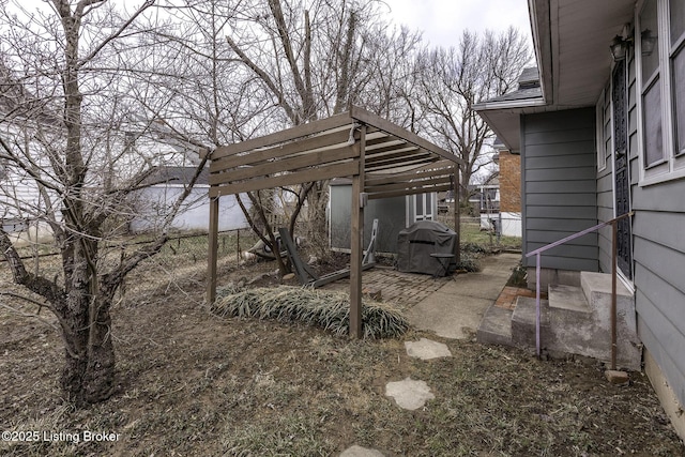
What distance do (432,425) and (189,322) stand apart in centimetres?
312

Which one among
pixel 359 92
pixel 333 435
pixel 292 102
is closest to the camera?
pixel 333 435

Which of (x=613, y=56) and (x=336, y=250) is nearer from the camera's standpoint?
(x=613, y=56)

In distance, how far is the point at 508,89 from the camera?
1728cm

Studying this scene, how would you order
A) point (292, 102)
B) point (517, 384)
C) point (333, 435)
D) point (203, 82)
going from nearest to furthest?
1. point (333, 435)
2. point (517, 384)
3. point (203, 82)
4. point (292, 102)

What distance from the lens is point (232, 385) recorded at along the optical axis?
2461mm

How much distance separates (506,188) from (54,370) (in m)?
14.5

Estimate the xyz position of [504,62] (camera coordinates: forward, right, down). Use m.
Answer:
(17.14, 8.81, -9.02)

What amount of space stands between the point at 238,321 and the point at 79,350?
171 cm

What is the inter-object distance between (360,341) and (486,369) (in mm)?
1126

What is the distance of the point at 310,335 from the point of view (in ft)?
11.0

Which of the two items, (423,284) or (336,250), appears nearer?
(423,284)

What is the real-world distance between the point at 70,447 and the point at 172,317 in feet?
7.41

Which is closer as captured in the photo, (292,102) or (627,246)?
(627,246)

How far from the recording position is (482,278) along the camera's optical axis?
18.6 feet

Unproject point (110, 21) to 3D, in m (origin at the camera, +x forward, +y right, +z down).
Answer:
(2.63, -1.93, -1.72)

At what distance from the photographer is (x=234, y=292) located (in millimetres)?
4598

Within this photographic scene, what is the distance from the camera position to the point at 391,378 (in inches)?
97.6

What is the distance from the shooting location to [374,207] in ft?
29.5

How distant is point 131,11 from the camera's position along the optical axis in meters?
2.79

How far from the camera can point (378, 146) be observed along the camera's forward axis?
449 cm

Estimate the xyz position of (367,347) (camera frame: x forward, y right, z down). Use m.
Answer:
(2.96, 0.24, 1.11)

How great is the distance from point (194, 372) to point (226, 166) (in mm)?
2622
